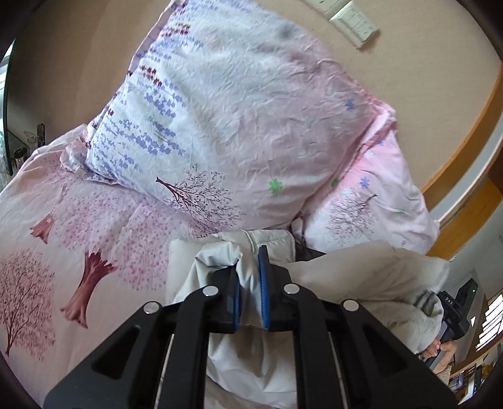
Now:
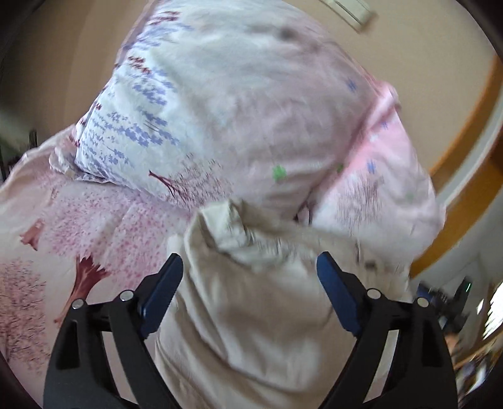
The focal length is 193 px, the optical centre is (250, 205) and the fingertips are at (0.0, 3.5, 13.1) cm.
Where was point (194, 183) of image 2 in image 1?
[197, 191]
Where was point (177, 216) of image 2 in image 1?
[180, 220]
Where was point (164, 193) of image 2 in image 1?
[169, 198]
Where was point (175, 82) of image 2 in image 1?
[184, 96]
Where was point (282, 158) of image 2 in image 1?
[280, 172]
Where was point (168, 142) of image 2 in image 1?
[175, 152]
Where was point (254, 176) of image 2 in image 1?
[253, 187]
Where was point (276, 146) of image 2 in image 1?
[275, 161]
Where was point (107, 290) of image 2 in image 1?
[112, 284]
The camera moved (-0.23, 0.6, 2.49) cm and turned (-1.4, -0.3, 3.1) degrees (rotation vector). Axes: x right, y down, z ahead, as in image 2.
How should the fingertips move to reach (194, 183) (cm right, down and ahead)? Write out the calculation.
In image 1: (197, 191)
Lens distortion: small
Corrected for the turn = (197, 191) rotated by (1.4, 0.3, -3.1) degrees = (197, 189)
Parallax in y = 189 - 183 = 6 px, too small to triangulate
Depth ≈ 24.5 cm
Right of the camera ≈ -7.4 cm
Down from the camera ≈ -2.8 cm
Offset = (right, down, depth) - fingertips = (-7.4, -2.8, 24.5) - (0.0, 3.5, 13.1) = (-7.4, -6.3, 11.4) cm
Is that point where the fingertips would close? no
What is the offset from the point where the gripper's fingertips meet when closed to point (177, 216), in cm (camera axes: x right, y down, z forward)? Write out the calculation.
In image 1: (180, 220)
Lens distortion: small
Corrected for the turn = (180, 220) rotated by (1.4, 0.3, -3.1) degrees = (182, 219)
Parallax in x = 182 - 177 = 5 px, too small to triangulate
Depth ≈ 27.6 cm
Right of the camera ≈ -11.0 cm
Down from the camera ≈ 1.8 cm
Offset = (right, down, depth) - fingertips = (-11.0, 1.8, 27.6) - (0.0, 3.5, 13.1) = (-11.0, -1.7, 14.5) cm
Is that point where the fingertips would close? no
